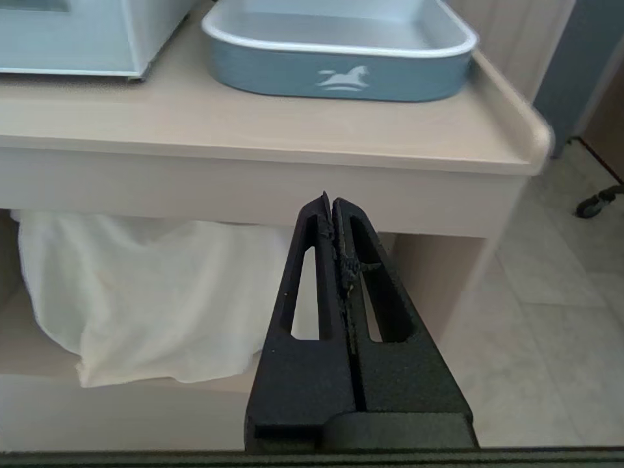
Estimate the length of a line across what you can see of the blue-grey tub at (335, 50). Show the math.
Actual size ~ 30.1 cm
Opposite edges: (211, 50), (471, 50)
Size in pixels = 471 - 211 = 260 px
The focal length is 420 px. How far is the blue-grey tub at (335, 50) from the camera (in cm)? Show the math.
Depth = focal length * actual size / size in pixels = 420 * 30.1 / 260 = 48.6 cm
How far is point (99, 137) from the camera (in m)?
0.41
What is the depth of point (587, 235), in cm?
162.8
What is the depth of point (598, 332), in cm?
131.5
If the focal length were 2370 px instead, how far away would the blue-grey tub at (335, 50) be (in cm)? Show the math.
Depth = focal length * actual size / size in pixels = 2370 * 30.1 / 260 = 274.4 cm
